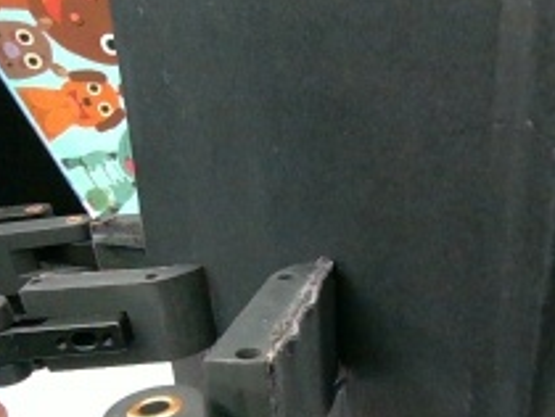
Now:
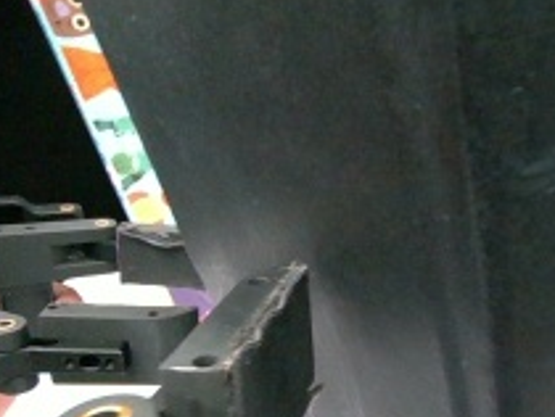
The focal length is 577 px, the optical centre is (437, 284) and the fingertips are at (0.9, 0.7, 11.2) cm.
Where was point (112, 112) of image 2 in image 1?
[80, 148]
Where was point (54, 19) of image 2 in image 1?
[5, 62]
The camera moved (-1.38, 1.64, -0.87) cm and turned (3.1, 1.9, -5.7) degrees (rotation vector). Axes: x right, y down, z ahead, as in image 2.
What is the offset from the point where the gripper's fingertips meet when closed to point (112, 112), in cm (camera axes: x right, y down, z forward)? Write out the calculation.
Same point in image 1: (80, 148)
Lens distortion: small
Without the rotation = (80, 148) rotated by (-3.1, -1.9, 5.7) degrees = (72, 142)
Disparity in x = 72 - 112 = -40 px
Pixels from centre = 72 - 437 = -365 px
Depth = (focal length * move right - pixels from centre * move ahead) / disparity = (577 * (-1.38) - (-365) * (-0.87)) / (-40) = (-796.26 - 317.55) / (-40) = -1113.81 / (-40) = 27.8 cm
Right of the camera: about -15.8 cm
Down from the camera: about -8.4 cm
From the fingertips = (right, down, depth) - fingertips = (-15.8, -8.4, 27.8) - (0.9, 0.7, 11.2) = (-16.7, -9.1, 16.6) cm
Is that point where the fingertips would close? no
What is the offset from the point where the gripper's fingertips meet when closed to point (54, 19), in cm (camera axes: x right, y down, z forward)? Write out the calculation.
Same point in image 1: (5, 62)
Lens distortion: small
Without the rotation = (5, 62) rotated by (-3.1, -1.9, 5.7) degrees = (7, 50)
Disparity in x = 7 - 54 = -47 px
Pixels from centre = 7 - 437 = -430 px
Depth = (focal length * move right - pixels from centre * move ahead) / disparity = (577 * (-1.38) - (-430) * (-0.87)) / (-47) = (-796.26 - 374.1) / (-47) = -1170.36 / (-47) = 24.9 cm
Right of the camera: about -16.7 cm
Down from the camera: about -11.6 cm
From the fingertips = (right, down, depth) - fingertips = (-16.7, -11.6, 24.9) - (0.9, 0.7, 11.2) = (-17.6, -12.3, 13.7) cm
Is that point where the fingertips would close? no
